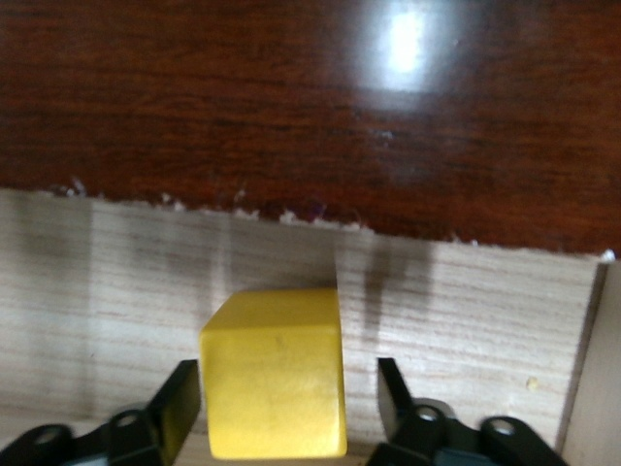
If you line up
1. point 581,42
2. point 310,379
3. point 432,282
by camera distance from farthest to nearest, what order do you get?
point 432,282 → point 310,379 → point 581,42

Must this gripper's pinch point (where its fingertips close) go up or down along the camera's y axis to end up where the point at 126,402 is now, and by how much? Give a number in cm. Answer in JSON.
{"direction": "down", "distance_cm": 2.2}

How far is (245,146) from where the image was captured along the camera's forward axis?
3.18 inches

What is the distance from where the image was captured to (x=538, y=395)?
6.76 inches

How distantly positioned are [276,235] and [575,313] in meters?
0.14

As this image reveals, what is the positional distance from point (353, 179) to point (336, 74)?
0.073ft

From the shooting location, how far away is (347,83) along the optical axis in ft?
0.26

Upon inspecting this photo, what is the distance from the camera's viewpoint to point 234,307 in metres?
0.15

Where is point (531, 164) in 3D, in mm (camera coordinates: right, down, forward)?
(46, -15, 78)

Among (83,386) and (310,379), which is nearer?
(310,379)

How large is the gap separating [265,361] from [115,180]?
0.244 ft

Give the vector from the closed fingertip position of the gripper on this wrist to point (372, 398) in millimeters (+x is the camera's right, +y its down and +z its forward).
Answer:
(39, 18, 13)

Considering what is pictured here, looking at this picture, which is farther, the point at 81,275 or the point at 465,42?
the point at 81,275

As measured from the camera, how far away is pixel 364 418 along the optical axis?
0.582 ft

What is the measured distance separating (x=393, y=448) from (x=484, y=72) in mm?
86

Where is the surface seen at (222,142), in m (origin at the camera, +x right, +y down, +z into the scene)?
(-0.019, -0.020, 0.081)

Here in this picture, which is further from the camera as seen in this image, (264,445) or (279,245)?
(279,245)

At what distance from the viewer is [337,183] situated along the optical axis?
0.264 feet

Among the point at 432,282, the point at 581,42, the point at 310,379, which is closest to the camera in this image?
the point at 581,42

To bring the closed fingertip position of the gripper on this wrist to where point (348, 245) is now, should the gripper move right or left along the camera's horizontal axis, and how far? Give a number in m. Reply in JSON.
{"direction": "right", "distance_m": 0.027}

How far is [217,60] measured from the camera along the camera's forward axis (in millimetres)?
80

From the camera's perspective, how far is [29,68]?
82 mm

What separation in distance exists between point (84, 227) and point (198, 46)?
0.419 ft

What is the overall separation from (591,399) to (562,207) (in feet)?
0.43

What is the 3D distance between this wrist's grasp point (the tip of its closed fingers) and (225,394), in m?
0.04

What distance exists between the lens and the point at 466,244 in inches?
3.17

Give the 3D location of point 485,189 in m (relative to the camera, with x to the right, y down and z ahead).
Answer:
(0.037, -0.009, 0.079)
